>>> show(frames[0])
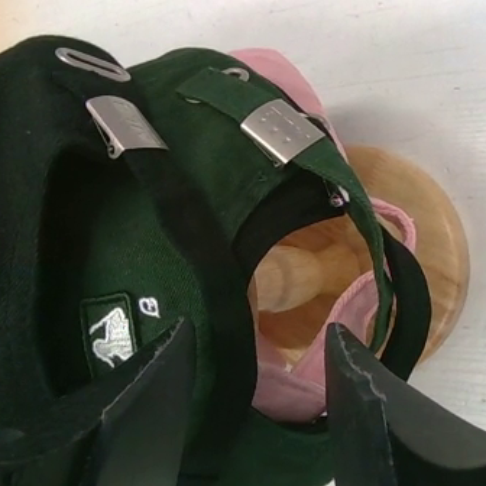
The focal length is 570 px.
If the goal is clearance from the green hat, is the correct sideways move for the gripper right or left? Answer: Right.
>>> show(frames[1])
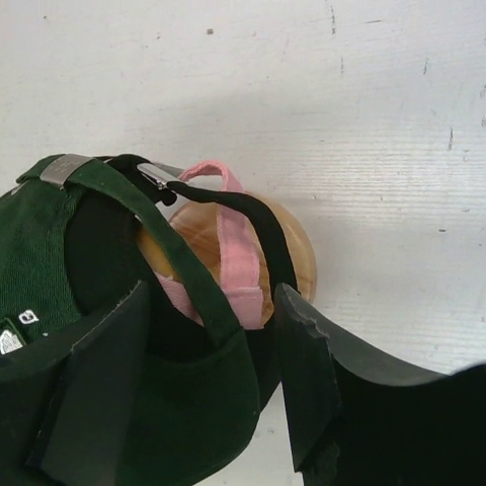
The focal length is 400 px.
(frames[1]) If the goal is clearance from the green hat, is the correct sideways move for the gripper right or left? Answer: Right.
